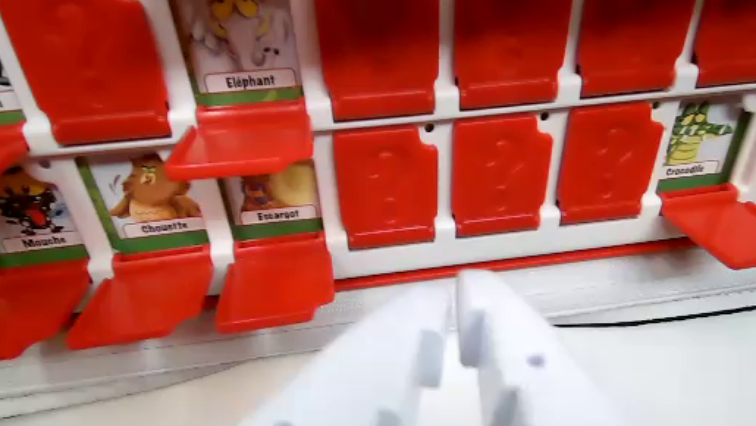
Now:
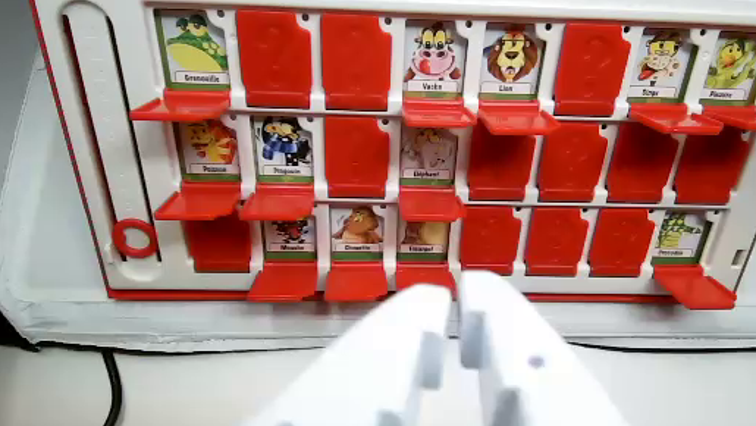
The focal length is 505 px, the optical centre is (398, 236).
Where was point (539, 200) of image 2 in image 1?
[463, 108]
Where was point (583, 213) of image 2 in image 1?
[542, 123]
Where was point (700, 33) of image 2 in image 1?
out of view
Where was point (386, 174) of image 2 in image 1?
[163, 88]
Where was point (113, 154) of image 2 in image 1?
out of view
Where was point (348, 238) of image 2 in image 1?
[142, 214]
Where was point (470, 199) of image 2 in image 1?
[337, 119]
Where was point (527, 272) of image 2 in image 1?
[459, 232]
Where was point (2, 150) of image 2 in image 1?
out of view
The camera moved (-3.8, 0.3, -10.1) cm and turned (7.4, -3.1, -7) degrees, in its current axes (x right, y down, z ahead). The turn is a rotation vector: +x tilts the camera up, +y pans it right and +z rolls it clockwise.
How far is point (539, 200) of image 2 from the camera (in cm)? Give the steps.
In image 1: (463, 108)
Lens distortion: small
With the camera's turn undone = (463, 108) rotated by (-7.4, 3.1, 7) degrees = (500, 185)
Parallax in x = 500 - 539 = -39 px
Pixels from centre = 500 - 398 = 102 px
Depth = (focal length * move right - pixels from centre * move ahead) / parallax = (505 * (-3.8) - 102 * (-10.1)) / (-39) = (-1919 - (-1030.2)) / (-39) = -888.8 / (-39) = 22.8 cm
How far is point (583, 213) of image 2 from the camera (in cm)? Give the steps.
In image 1: (542, 123)
Lens distortion: small
With the camera's turn undone = (542, 123) rotated by (-7.4, 3.1, 7) degrees = (578, 208)
Parallax in x = 578 - 583 = -5 px, too small to triangulate
Depth: about 23.8 cm
